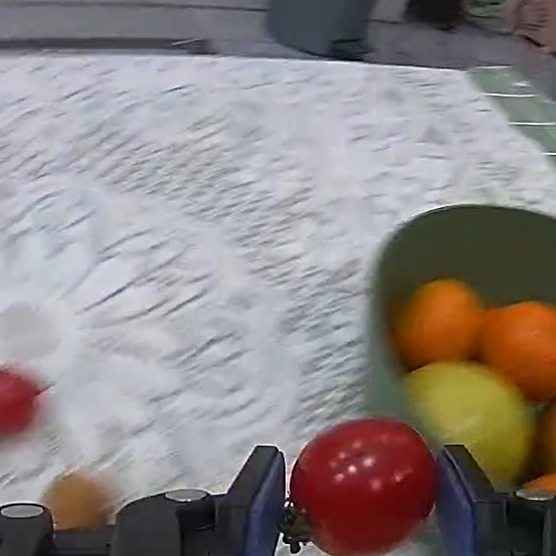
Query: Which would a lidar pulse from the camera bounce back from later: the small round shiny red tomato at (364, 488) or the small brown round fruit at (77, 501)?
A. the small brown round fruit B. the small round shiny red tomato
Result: A.
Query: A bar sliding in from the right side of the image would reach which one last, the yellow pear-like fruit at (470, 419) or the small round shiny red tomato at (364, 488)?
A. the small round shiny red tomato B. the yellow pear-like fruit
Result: A.
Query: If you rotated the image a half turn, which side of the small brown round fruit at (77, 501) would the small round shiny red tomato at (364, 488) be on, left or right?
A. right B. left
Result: B.
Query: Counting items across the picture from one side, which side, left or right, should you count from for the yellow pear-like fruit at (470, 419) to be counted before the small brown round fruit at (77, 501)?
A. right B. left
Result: A.
